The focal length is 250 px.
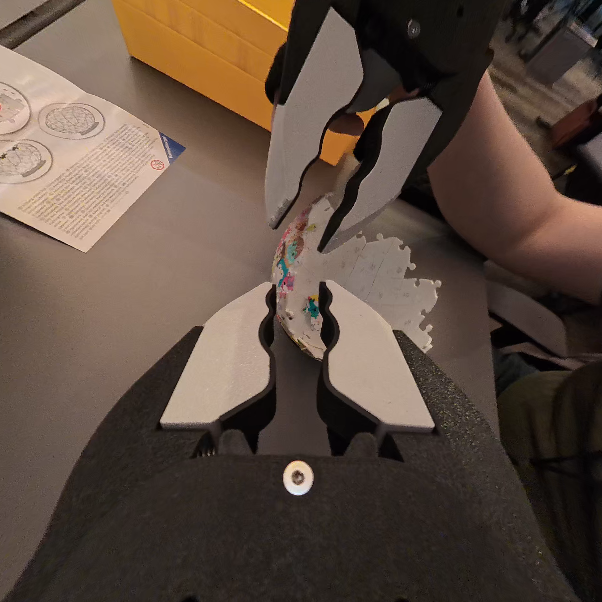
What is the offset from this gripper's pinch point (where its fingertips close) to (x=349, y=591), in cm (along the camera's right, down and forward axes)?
(0.8, 5.1, -10.7)

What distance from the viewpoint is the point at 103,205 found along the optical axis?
0.720 feet

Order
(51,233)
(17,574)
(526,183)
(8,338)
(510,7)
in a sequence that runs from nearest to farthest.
1. (17,574)
2. (8,338)
3. (51,233)
4. (526,183)
5. (510,7)

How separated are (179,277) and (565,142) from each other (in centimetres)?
353.3

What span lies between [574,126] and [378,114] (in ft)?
11.42

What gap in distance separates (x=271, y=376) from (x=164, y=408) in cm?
2.9

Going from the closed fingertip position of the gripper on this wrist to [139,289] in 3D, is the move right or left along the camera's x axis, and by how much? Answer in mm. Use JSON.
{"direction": "left", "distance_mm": 130}

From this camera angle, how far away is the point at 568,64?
2.72m

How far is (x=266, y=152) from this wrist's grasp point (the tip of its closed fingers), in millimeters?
233

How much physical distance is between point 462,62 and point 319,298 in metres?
0.13

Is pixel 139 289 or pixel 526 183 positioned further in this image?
pixel 526 183

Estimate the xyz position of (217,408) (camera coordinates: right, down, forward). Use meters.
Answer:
(-0.022, 0.028, 0.066)

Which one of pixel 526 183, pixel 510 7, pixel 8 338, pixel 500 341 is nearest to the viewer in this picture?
pixel 8 338

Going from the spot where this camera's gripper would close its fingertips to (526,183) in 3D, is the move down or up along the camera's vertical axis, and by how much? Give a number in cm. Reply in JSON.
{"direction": "up", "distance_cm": 11.2}

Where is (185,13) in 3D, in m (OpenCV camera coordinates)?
(-0.106, -0.262, 0.231)

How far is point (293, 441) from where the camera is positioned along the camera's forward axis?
0.20m

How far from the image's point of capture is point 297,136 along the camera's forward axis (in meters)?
0.12

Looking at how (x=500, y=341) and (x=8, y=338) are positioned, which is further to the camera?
(x=500, y=341)

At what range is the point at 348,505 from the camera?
0.05 metres

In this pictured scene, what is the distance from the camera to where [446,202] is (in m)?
0.29

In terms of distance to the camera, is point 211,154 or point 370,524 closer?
point 370,524

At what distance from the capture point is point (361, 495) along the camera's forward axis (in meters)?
0.05

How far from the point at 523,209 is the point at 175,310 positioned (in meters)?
0.37

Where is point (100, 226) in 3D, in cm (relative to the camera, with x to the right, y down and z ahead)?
(-16.9, -6.3, 21.3)

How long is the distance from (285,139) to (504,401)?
49.1 centimetres

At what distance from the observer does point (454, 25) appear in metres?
0.11

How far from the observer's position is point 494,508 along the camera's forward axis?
0.05 meters
